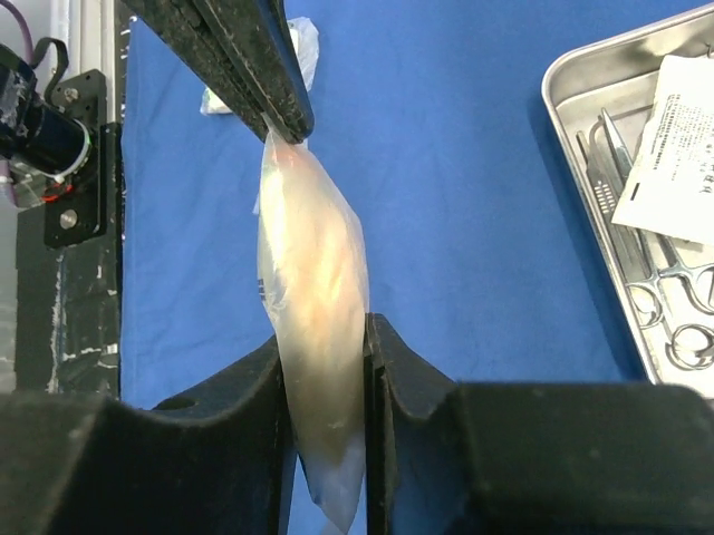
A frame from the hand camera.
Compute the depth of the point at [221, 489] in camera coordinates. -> 5.6 centimetres
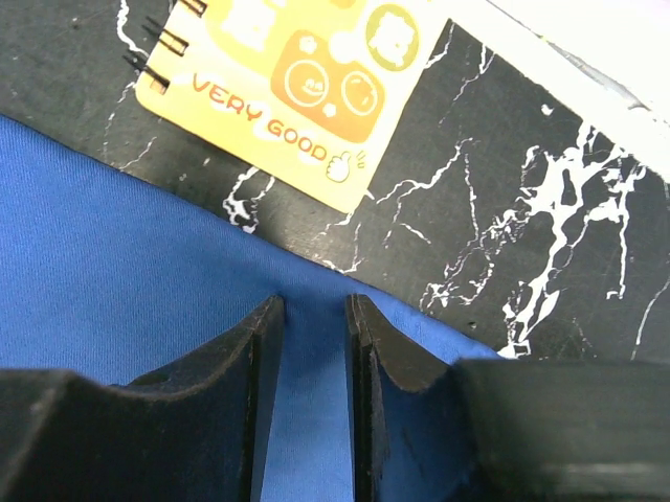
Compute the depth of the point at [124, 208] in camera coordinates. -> 13.0 centimetres
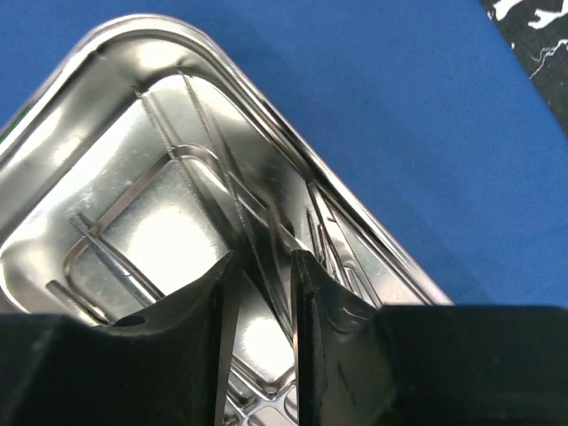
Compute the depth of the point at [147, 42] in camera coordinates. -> 11.2 centimetres
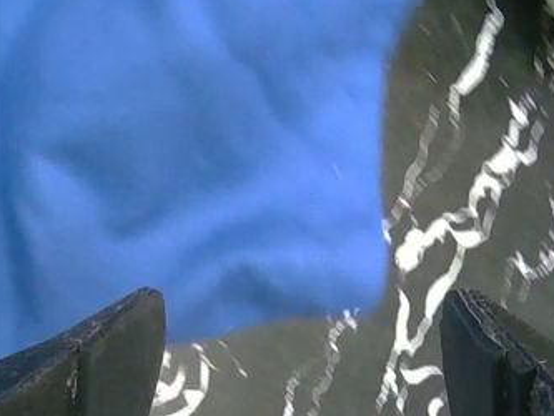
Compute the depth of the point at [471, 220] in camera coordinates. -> 33.1 centimetres
